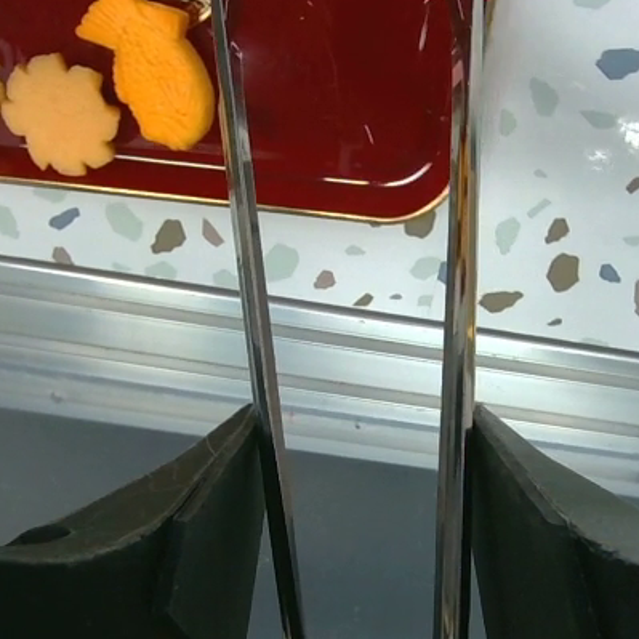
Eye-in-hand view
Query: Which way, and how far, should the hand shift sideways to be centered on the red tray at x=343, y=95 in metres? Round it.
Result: left: 0.01 m
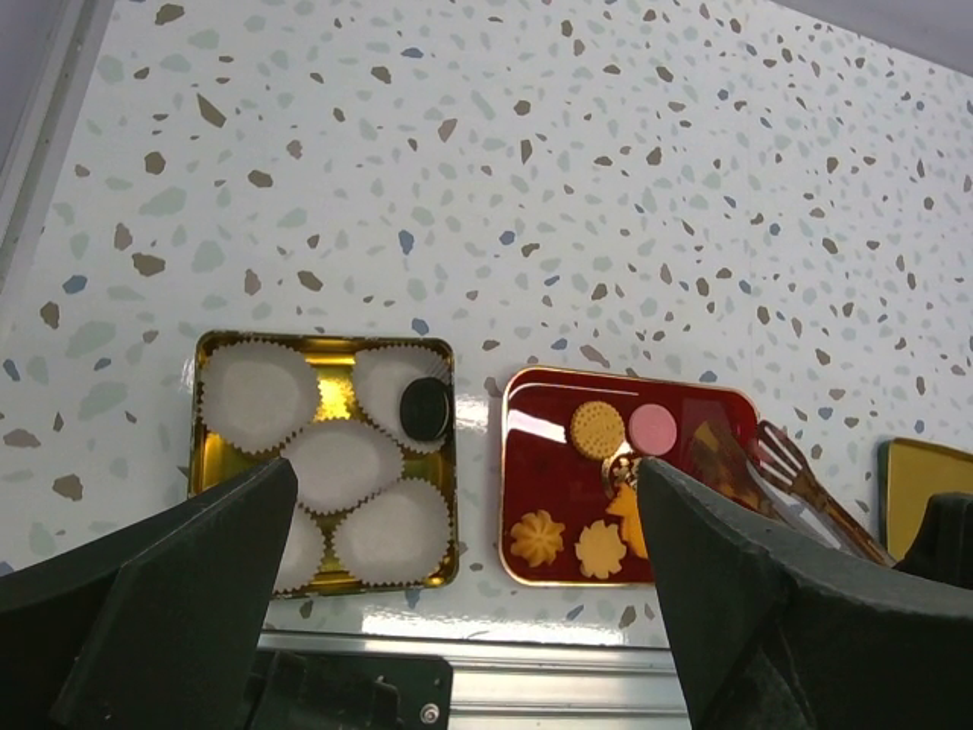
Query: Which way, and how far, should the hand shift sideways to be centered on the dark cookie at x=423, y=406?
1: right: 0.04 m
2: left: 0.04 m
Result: 2
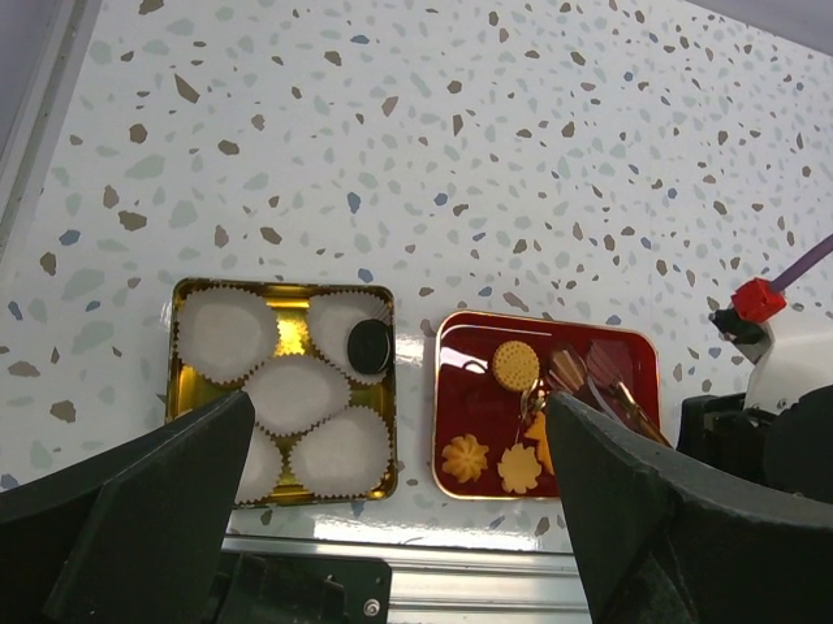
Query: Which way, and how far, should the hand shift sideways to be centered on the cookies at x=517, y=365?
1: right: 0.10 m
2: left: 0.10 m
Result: 1
